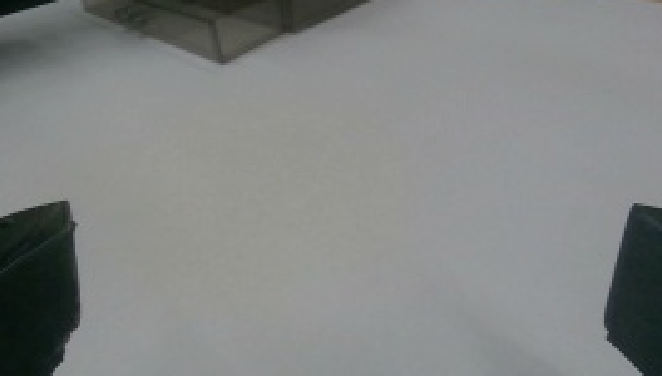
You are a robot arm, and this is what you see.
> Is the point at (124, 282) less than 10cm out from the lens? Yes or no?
No
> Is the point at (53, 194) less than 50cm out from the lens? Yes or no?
Yes
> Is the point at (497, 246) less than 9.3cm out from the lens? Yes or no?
No
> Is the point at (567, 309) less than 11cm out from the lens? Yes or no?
No
